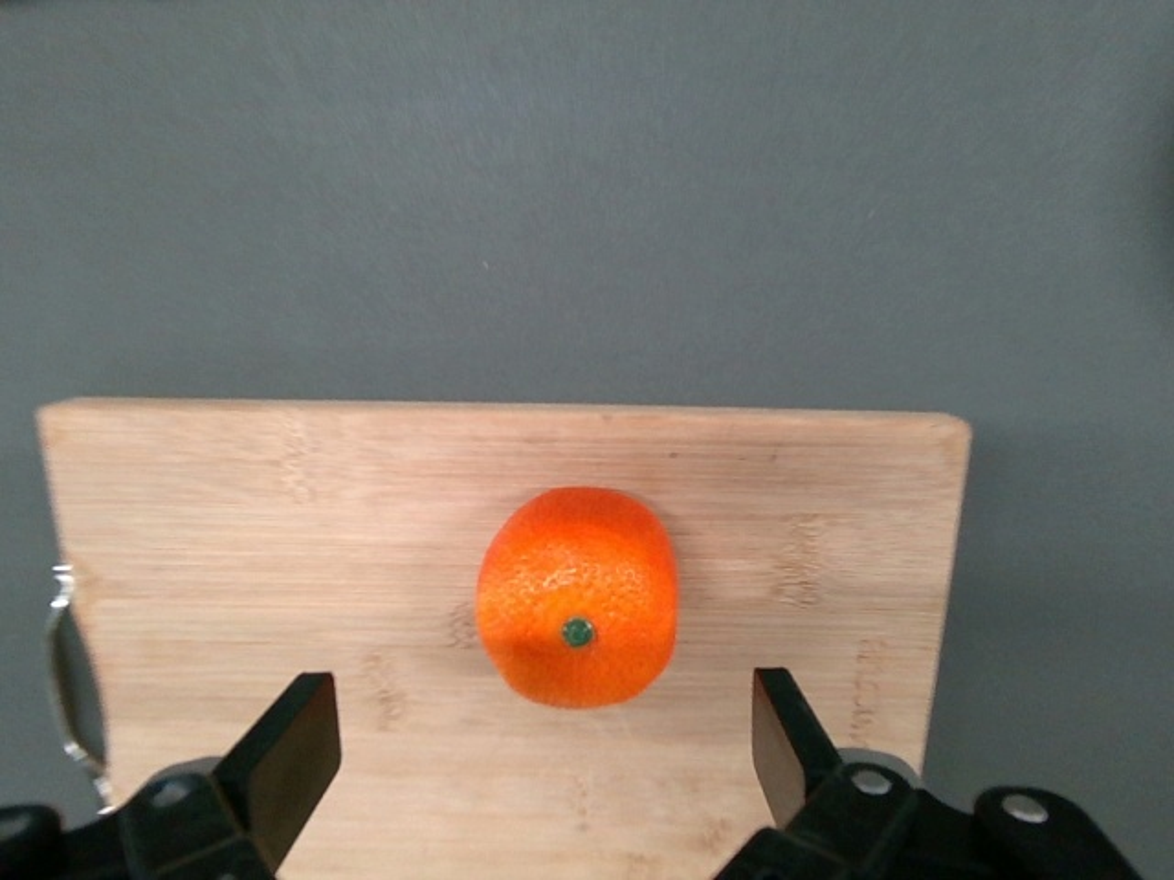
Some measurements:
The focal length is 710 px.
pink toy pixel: No pink toy in this image
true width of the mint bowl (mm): Mint bowl not found
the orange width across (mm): 62
